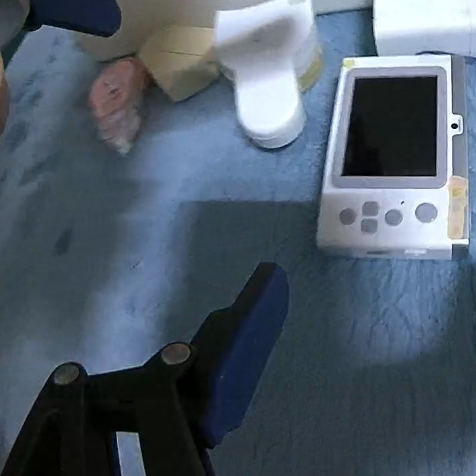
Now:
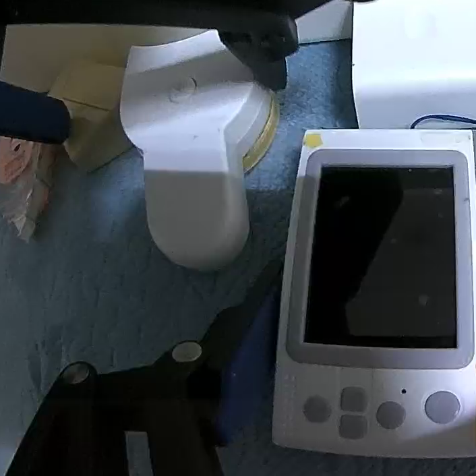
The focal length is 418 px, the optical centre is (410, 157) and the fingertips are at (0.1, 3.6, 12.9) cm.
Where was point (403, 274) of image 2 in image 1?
[404, 135]
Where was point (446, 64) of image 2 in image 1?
[436, 17]
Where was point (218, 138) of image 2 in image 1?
[286, 61]
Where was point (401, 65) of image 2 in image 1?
[406, 18]
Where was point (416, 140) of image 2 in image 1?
[414, 61]
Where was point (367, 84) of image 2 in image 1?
[384, 31]
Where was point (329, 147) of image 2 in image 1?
[359, 67]
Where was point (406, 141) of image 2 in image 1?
[408, 62]
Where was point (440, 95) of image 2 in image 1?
[433, 37]
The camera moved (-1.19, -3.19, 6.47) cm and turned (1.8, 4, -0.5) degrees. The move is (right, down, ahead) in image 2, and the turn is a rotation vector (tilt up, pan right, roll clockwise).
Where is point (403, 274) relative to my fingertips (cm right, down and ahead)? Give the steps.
Same point in image 1: (404, 135)
Lens distortion: small
With the camera's turn undone = (404, 135) rotated by (-1.8, -4, 0.5) degrees = (375, 148)
Parallax in y = 148 - 274 = -126 px
Pixels from centre = 148 - 157 = -9 px
Depth = (focal length * move down - pixels from centre * move ahead) / parallax = (418 * (-3.19) - (-9) * 6.47) / (-126) = (-1333.42 - (-58.23)) / (-126) = -1275.19 / (-126) = 10.1 cm
Right of the camera = (x - centre x) * depth / focal length = (403 - 410) * 10.1 / 418 = -0.2 cm
Down from the camera = (y - centre y) * depth / focal length = (274 - 157) * 10.1 / 418 = 2.8 cm
From the fingertips = (right, down, depth) - fingertips = (-0.2, 2.8, 10.1) - (0.1, 3.6, 12.9) = (-0.3, -0.8, -2.8) cm
If I closed now, would that point be between the fingertips? maybe
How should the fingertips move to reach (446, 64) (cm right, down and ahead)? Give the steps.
Same point in image 1: (436, 17)
Lens distortion: small
With the camera's turn undone = (436, 17) rotated by (-1.8, -4, 0.5) degrees = (408, 32)
Parallax in x = 408 - 446 = -38 px
Pixels from centre = 408 - 410 = -2 px
Depth = (focal length * move right - pixels from centre * move ahead) / parallax = (418 * (-1.19) - (-2) * 6.47) / (-38) = (-497.42 - (-12.94)) / (-38) = -484.48 / (-38) = 12.7 cm
Right of the camera = (x - centre x) * depth / focal length = (446 - 410) * 12.7 / 418 = 1.1 cm
Down from the camera = (y - centre y) * depth / focal length = (64 - 157) * 12.7 / 418 = -2.8 cm
From the fingertips = (right, down, depth) - fingertips = (1.1, -2.8, 12.7) - (0.1, 3.6, 12.9) = (1.0, -6.4, -0.2) cm
If I closed now, would that point be between the fingertips? no
